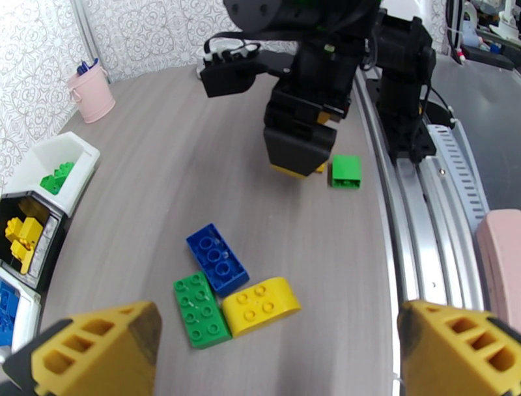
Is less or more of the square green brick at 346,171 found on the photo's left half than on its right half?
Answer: Less
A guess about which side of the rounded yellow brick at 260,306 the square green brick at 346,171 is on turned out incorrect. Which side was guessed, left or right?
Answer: Left
